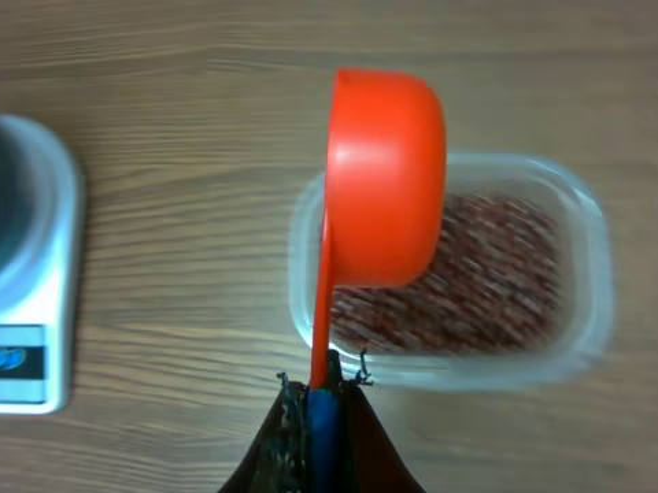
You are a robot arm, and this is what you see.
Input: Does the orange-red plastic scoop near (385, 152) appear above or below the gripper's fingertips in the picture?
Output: Above
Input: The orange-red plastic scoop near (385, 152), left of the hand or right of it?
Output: Right
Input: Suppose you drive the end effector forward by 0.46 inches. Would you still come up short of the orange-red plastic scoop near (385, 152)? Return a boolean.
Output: True
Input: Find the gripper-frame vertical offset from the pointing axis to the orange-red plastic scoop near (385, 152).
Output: Up: 1.9 inches
